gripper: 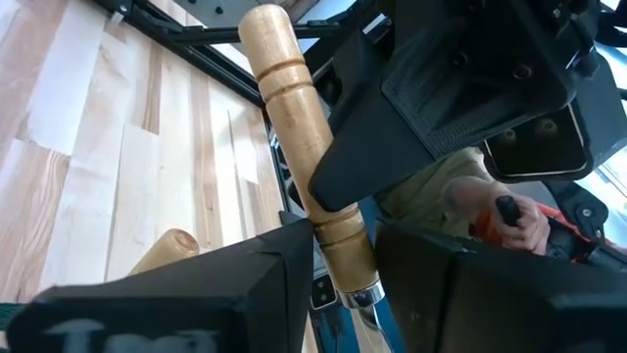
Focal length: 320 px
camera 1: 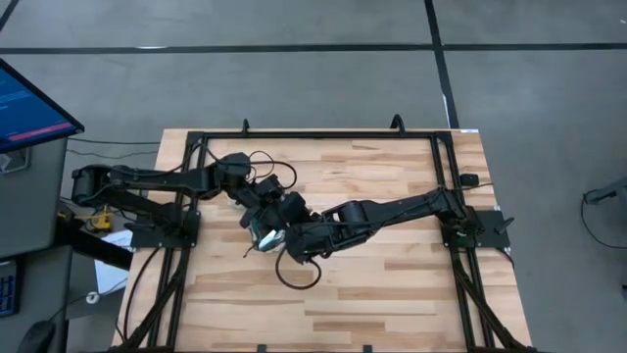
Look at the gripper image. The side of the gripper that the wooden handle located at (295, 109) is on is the left.
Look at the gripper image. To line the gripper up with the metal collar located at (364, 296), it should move 0.6 cm to the right and 1.7 cm down.
